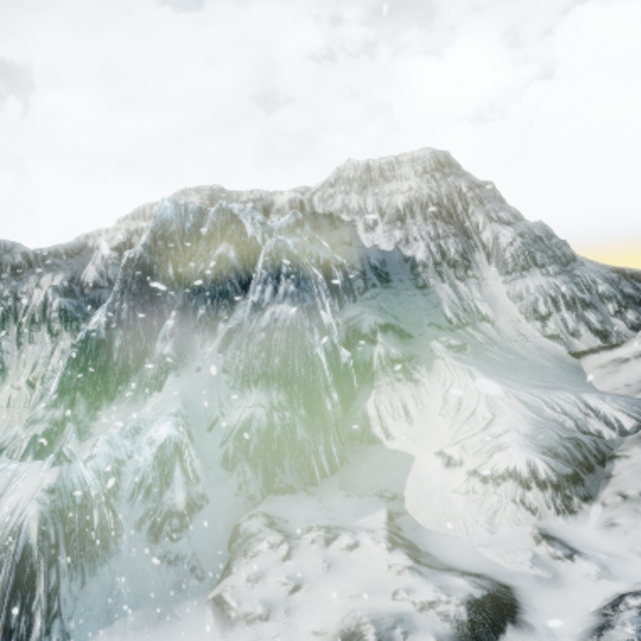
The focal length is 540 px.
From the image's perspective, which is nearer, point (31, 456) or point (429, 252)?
point (31, 456)

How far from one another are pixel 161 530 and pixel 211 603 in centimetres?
121

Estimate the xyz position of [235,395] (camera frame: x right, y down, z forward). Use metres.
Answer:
(-1.48, 1.25, 9.12)

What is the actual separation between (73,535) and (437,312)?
8.12m

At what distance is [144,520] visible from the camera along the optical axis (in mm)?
6654

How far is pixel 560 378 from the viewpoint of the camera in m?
10.0

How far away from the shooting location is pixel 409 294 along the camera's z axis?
12.0 m

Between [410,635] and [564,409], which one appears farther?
[564,409]

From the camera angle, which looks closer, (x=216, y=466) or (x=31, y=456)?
(x=216, y=466)

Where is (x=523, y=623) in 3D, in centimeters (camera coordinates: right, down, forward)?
(172, 261, 515)

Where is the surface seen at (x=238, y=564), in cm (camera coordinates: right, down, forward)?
(-95, 271, 615)

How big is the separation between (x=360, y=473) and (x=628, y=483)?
3271mm

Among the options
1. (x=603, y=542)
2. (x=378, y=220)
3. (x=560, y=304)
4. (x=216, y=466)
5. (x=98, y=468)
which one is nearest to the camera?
(x=603, y=542)

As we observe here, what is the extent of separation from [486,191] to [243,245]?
6290 millimetres

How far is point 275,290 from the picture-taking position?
10665mm

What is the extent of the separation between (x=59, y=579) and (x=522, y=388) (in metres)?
7.10

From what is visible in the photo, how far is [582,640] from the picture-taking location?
4927 millimetres

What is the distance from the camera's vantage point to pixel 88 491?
6.15 m

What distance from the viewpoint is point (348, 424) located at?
921cm

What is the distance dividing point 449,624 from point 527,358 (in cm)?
659

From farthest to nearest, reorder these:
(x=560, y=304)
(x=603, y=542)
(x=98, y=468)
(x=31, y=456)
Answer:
(x=560, y=304) > (x=31, y=456) > (x=98, y=468) > (x=603, y=542)

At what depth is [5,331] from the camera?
12.7m

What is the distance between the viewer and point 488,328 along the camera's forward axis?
37.5 ft
